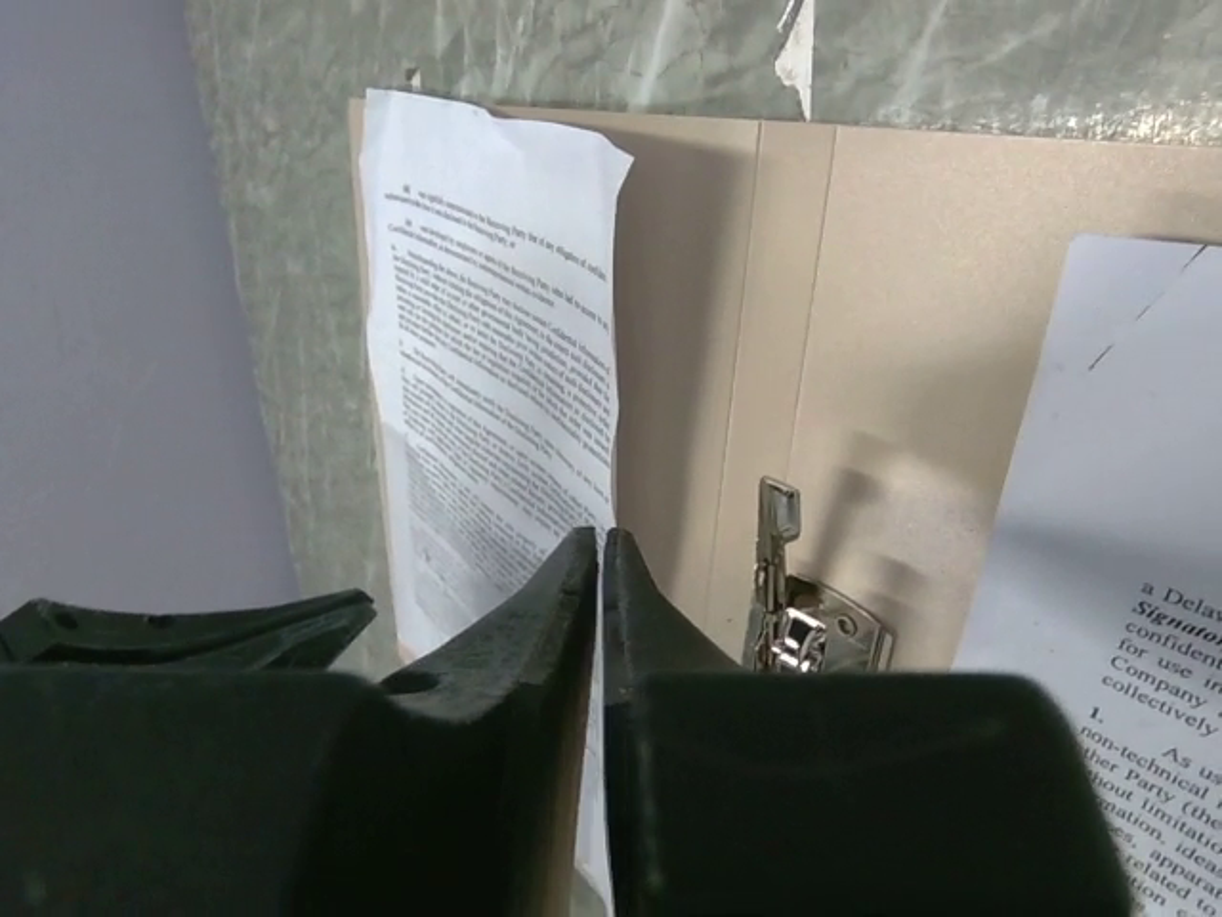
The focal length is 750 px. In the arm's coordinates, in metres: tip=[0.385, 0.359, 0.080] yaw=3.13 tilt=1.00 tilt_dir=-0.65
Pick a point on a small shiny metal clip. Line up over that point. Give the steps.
Small shiny metal clip: pixel (808, 629)
Where the gripper would land: (796, 479)
Error right in the picture ~ 0.009 m
Error up in the picture ~ -0.037 m
Picture right, in the arm's axes = (cos(yaw), sin(yaw)) = (cos(3.13), sin(3.13)) = (-1.000, 0.012)
Picture up, in the arm's axes = (-sin(yaw), cos(yaw)) = (-0.012, -1.000)
Move = error right * picture right + error up * picture up = 0.009 * (-1.000, 0.012) + (-0.037) * (-0.012, -1.000) = (-0.009, 0.037) m
New position = tip + move = (0.385, 0.359) + (-0.009, 0.037) = (0.376, 0.396) m
Distance to move = sqrt((-0.009)**2 + 0.037**2) = 0.038 m
Already lined up (within 0.02 m)? 0.038 >= 0.02, so no
